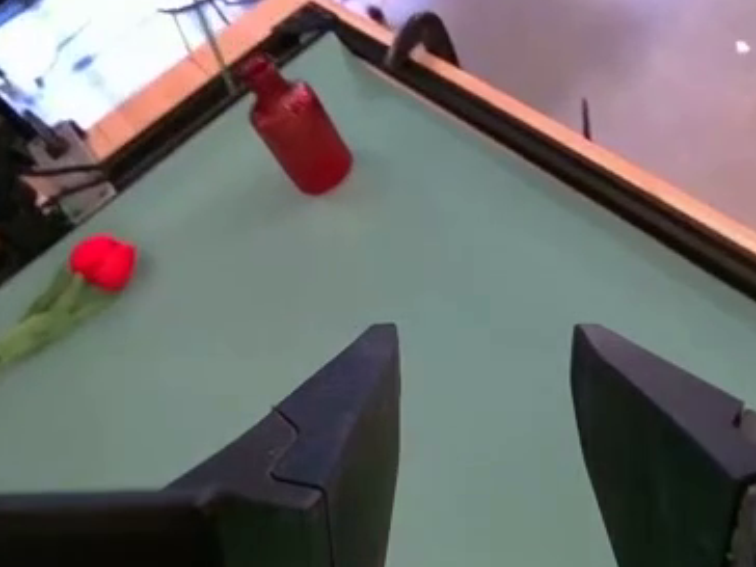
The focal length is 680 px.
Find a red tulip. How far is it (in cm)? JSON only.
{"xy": [102, 258], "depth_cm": 59.7}
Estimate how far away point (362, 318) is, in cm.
51.5
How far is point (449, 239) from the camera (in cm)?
53.4
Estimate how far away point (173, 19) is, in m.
2.79
